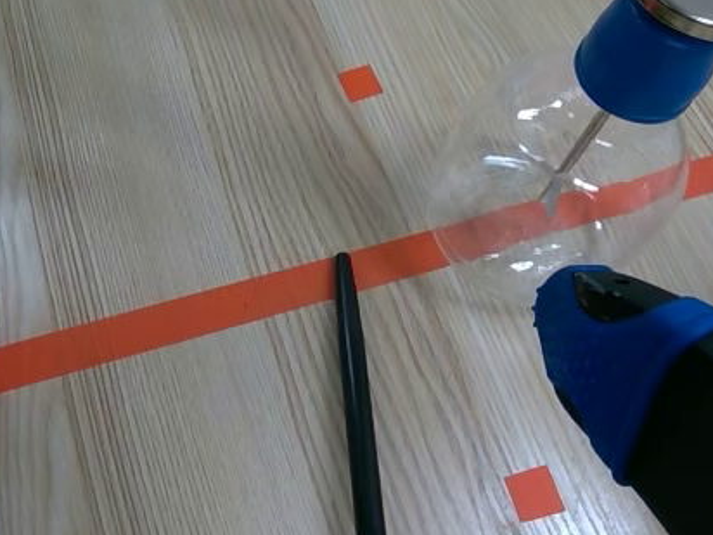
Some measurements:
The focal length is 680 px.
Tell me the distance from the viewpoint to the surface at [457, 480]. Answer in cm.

28 cm

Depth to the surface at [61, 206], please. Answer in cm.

31 cm

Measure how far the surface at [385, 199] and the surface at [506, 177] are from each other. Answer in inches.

3 in

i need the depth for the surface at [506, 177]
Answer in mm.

256 mm

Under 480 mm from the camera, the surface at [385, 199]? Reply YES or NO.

YES

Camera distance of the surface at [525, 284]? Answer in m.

0.30 m

